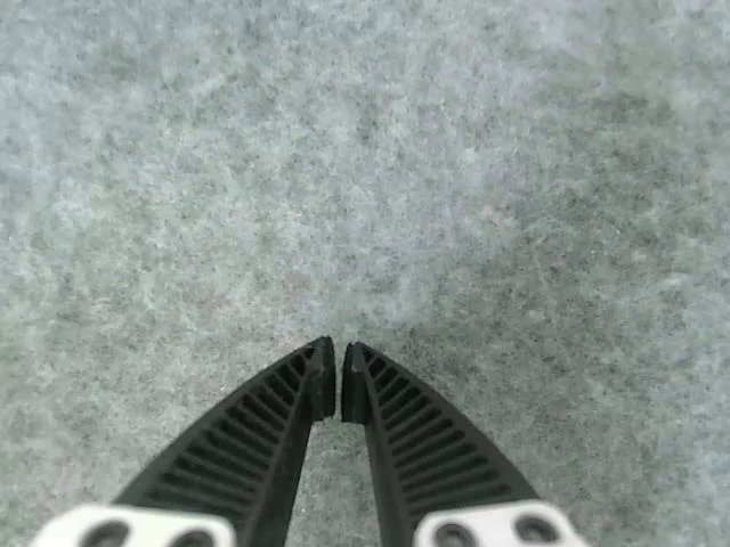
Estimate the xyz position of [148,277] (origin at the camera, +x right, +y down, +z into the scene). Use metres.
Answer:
(-0.055, 0.002, 0.134)

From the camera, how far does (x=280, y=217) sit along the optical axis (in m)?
0.136

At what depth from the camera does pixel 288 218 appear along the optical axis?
136mm

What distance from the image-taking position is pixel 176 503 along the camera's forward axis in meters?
0.073

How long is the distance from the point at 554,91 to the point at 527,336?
0.066 m

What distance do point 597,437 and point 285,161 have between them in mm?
108

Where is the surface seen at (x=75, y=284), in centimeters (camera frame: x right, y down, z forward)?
(-7.3, 0.4, 13.3)

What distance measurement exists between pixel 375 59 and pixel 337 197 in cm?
3.9

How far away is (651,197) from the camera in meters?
0.139

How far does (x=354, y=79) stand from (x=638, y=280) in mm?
92

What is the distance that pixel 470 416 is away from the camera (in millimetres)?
134

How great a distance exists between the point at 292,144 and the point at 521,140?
2.41 inches

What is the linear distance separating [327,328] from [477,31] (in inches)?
3.53

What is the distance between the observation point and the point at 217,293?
13.4 centimetres

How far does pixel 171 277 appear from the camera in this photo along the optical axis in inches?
5.28

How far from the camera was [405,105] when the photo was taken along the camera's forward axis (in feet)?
0.457

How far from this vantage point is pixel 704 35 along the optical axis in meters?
0.143

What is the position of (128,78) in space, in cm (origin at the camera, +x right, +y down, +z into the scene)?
(-6.1, -5.0, 13.8)
